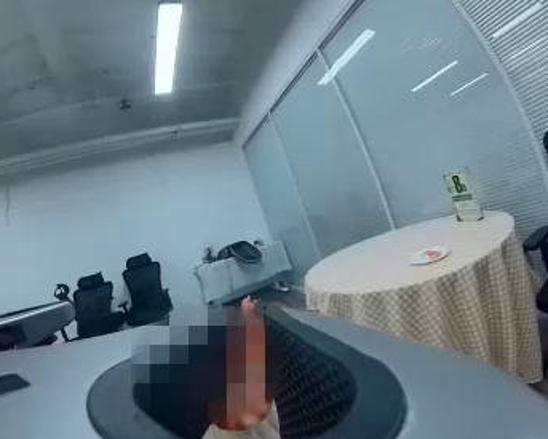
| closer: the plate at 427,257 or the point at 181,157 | The plate at 427,257. |
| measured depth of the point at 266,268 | 3.27 m. |
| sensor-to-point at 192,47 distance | 2.63 m. |
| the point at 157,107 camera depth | 3.19 m. |
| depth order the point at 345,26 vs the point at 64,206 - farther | The point at 64,206. |
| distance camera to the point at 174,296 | 3.15 m. |
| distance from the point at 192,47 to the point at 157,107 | 1.10 m. |
